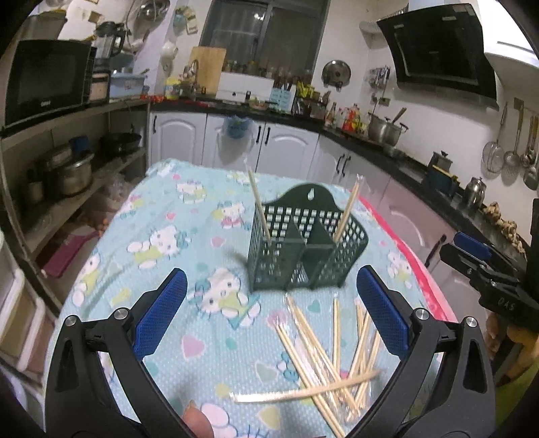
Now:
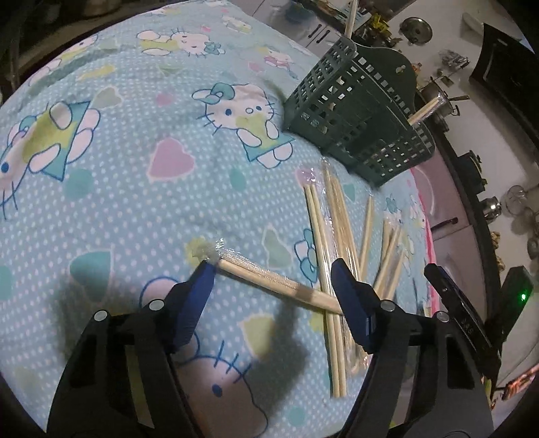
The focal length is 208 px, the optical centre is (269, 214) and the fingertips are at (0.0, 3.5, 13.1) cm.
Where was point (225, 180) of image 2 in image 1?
[224, 347]
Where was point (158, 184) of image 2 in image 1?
[191, 361]
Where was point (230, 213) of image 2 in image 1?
[233, 364]
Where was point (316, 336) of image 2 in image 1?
[309, 408]
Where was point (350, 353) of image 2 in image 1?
[342, 409]
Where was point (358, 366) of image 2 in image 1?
[352, 415]
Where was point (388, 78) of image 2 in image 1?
[307, 205]
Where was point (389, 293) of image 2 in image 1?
[368, 364]
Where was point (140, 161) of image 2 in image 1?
[177, 352]
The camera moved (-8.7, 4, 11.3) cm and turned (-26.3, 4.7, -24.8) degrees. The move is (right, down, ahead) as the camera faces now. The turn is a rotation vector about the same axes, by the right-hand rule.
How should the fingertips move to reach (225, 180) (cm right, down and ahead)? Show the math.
In image 1: (224, 347)
Lens distortion: too large to triangulate
Depth ≈ 14.3 cm
Right of the camera = (x - centre x) · depth / focal length = (225 - 269) · 14.3 / 208 = -3.0 cm
Down from the camera = (y - centre y) · depth / focal length = (180 - 214) · 14.3 / 208 = -2.3 cm
Offset = (right, down, depth) - fingertips = (-3.0, -2.3, 14.3) - (0.0, 3.5, 13.1) = (-3.0, -5.8, 1.2) cm
Would the fingertips close on that exact spot? no
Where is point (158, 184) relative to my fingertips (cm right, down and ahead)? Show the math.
In image 1: (191, 361)
Lens distortion: too large to triangulate
Depth ≈ 11.4 cm
Right of the camera ≈ -6.8 cm
Down from the camera ≈ -1.9 cm
Offset = (right, down, depth) - fingertips = (-6.8, -1.9, 11.4) - (0.0, 3.5, 13.1) = (-6.8, -5.4, -1.7) cm
Would the fingertips close on that exact spot? no
